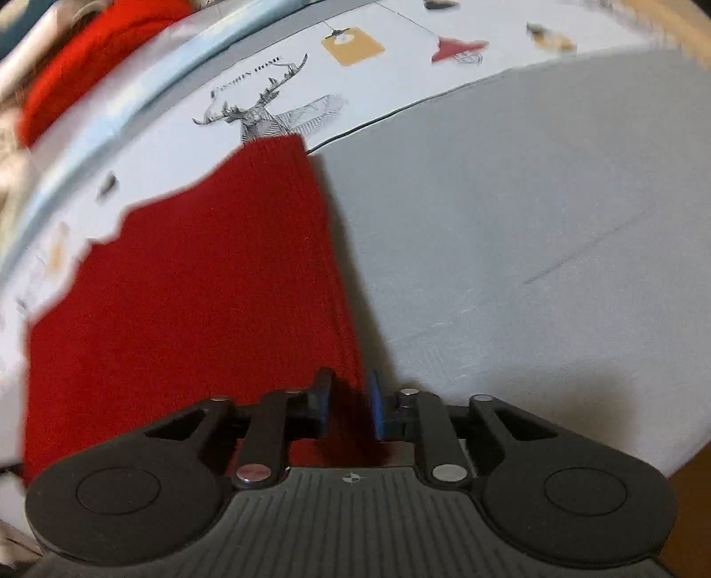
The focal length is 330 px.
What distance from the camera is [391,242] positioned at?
261mm

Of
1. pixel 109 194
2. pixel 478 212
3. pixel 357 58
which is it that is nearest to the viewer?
pixel 478 212

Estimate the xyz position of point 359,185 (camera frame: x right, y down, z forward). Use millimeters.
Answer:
(4, -102, 289)

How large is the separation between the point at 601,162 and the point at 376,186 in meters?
0.22

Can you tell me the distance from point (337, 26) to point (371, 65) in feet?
0.58

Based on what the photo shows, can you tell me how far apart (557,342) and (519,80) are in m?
0.29

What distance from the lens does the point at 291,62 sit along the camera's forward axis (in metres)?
0.41

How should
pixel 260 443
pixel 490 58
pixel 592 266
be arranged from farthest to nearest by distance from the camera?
pixel 490 58 → pixel 592 266 → pixel 260 443

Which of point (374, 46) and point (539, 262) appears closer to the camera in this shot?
point (539, 262)

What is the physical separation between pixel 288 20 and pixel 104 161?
1.600 ft

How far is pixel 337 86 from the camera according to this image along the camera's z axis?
1.163 ft

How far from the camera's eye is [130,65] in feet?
1.72

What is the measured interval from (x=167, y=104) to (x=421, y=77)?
1.658ft

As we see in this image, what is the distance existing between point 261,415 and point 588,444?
8.3 cm

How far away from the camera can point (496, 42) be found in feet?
1.03

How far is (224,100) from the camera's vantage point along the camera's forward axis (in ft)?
1.40

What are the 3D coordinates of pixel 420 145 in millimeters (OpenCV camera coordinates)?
(61, -143, 286)

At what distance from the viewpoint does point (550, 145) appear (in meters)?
0.25

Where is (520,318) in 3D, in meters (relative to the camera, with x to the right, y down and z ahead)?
(0.115, 0.014, 0.211)

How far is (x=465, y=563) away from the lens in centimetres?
3.5

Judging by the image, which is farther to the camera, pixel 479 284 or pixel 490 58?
pixel 490 58

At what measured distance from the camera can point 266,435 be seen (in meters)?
0.07

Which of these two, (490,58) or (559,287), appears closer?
(559,287)
